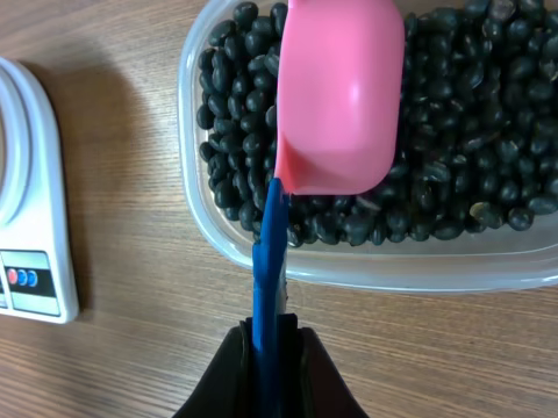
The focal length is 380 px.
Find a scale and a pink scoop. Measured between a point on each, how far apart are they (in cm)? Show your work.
Scale: at (12, 259), depth ~ 30.9 cm
Pink scoop: at (344, 34), depth ~ 11.6 cm
Offset across the image ~ 25.8 cm
Depth offset = 30.9 - 11.6 = 19.3 cm
Total distance = sqrt(offset across the image**2 + depth offset**2) = sqrt(25.8**2 + 19.3**2) = 32.2 cm
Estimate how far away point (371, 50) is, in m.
0.116
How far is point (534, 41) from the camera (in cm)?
13.6
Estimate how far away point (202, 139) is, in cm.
15.8
